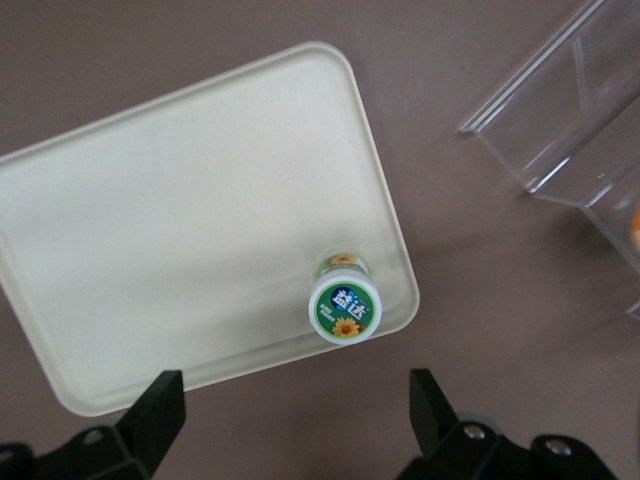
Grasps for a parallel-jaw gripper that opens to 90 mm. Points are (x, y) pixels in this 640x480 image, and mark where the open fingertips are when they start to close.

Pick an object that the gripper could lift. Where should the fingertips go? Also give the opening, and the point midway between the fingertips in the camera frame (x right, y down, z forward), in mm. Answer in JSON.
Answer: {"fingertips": [[298, 296], [391, 296]], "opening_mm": 70, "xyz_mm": [15, 42, 289]}

